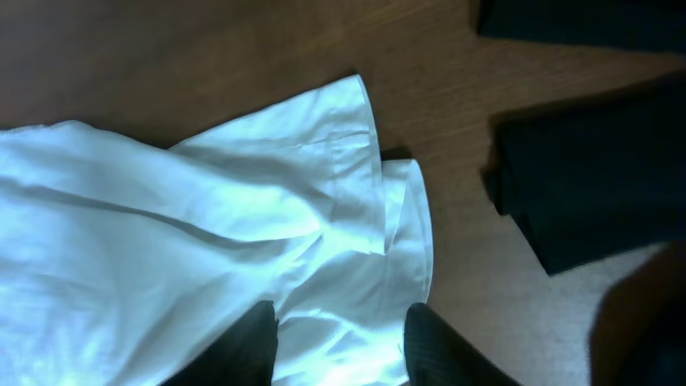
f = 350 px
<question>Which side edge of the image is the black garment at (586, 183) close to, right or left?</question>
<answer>right</answer>
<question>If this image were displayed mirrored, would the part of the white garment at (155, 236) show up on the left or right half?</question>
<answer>right</answer>
